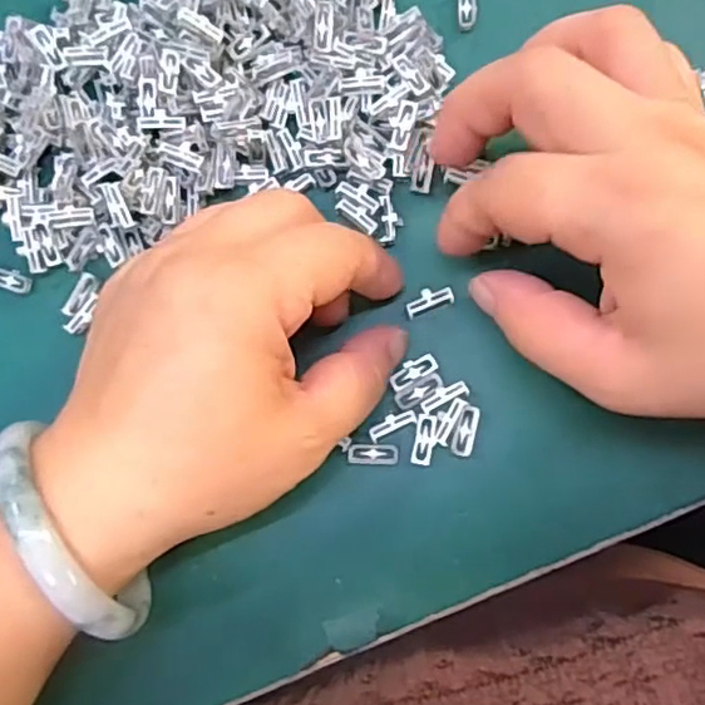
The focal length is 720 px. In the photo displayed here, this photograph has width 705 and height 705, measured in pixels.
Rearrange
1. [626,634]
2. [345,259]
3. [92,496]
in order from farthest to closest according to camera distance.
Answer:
[626,634]
[345,259]
[92,496]

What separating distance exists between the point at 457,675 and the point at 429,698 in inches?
0.58

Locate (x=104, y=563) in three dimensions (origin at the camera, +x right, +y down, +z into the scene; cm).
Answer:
(-6.4, 5.5, 18.6)

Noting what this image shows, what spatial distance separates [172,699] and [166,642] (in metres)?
0.018

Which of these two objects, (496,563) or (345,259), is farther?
(496,563)

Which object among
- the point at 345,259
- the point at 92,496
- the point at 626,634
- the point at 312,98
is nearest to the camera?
the point at 92,496

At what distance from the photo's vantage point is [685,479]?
9.07 inches

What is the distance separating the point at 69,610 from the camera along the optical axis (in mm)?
182

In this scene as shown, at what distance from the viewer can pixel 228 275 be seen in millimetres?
182

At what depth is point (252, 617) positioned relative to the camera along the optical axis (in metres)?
0.239

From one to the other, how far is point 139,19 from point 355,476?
0.177 meters

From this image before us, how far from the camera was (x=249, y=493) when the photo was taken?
19.5 centimetres

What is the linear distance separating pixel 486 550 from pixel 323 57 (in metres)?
0.176

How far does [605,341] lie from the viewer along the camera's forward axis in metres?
0.194

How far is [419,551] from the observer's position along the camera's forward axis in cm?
23.5

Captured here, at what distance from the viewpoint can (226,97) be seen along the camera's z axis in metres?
0.248

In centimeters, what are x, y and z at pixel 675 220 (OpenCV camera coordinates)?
(7.6, -3.1, 17.0)

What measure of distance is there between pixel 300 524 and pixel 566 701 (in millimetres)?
96

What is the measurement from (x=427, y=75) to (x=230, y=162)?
75 mm

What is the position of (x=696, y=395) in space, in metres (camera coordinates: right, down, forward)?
(0.088, 0.011, 0.184)

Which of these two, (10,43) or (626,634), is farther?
(10,43)

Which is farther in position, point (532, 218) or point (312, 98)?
point (312, 98)

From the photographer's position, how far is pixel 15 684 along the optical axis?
7.64 inches
